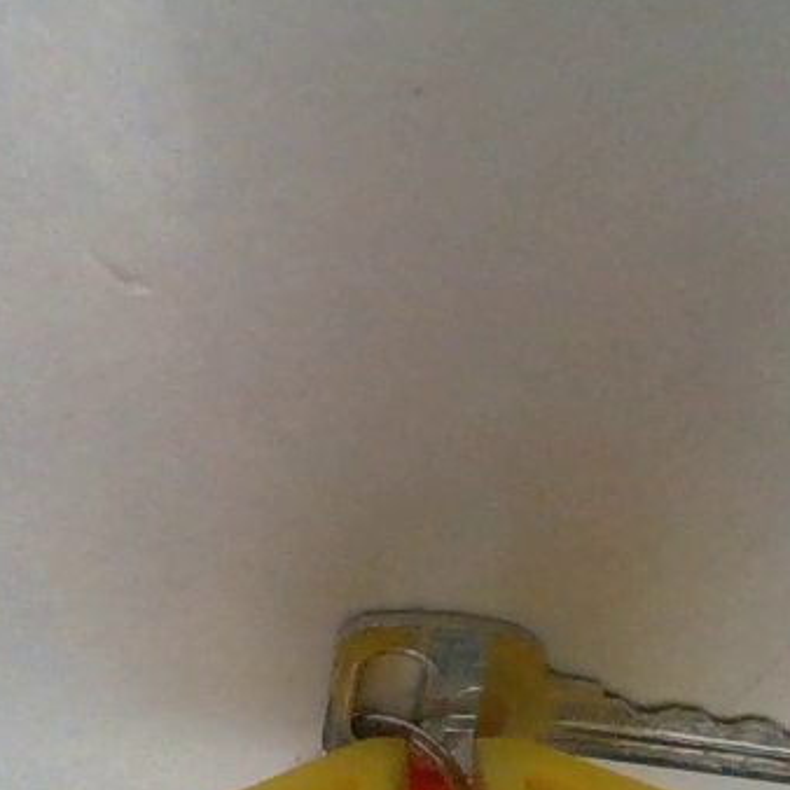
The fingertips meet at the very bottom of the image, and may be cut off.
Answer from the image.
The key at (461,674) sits 8 cm from the camera.
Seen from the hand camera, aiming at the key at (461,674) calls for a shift up.
